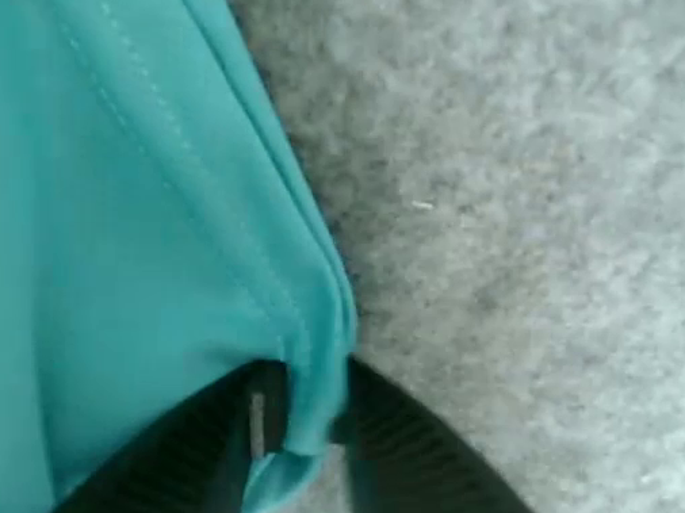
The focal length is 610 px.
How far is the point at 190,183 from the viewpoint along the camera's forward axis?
9.8 cm

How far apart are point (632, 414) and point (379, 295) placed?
0.221 ft

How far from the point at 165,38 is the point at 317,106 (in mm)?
25

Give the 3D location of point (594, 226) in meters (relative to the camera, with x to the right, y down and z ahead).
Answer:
(0.046, -0.005, 0.115)

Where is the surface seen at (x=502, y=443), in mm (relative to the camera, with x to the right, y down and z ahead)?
(36, 42, 140)

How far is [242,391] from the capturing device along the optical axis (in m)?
0.113

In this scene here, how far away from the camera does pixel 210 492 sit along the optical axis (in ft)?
0.296

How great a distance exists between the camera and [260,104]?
0.094m

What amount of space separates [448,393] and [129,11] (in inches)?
3.71

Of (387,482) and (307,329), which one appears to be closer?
(387,482)

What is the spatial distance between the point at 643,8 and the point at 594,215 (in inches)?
1.37

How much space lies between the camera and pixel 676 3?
9.7cm

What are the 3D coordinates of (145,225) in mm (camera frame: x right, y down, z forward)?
(-34, -5, 102)

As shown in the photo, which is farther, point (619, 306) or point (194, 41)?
point (619, 306)

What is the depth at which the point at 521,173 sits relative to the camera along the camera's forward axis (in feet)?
0.355

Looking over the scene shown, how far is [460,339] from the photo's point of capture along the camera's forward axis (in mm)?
124

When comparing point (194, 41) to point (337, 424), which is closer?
point (194, 41)

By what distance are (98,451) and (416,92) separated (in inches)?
3.75

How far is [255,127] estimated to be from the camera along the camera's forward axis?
9.5 centimetres

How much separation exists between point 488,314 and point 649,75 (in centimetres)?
5.0

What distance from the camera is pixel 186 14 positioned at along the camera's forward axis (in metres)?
0.086
